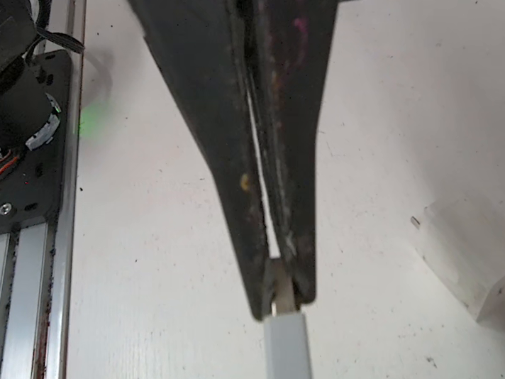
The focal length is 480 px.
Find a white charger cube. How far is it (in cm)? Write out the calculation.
Position in the image: (478, 255)
Opposite edges: (438, 277), (504, 219)
Size in pixels = √((504 − 438)² + (277 − 219)²) = 88 px
Actual size ≈ 5.2 cm
Depth = focal length × actual size ÷ size in pixels = 480 × 5.2 ÷ 88 = 28.4 cm
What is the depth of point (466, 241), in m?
0.277
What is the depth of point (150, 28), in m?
0.083
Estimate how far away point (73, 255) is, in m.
0.363
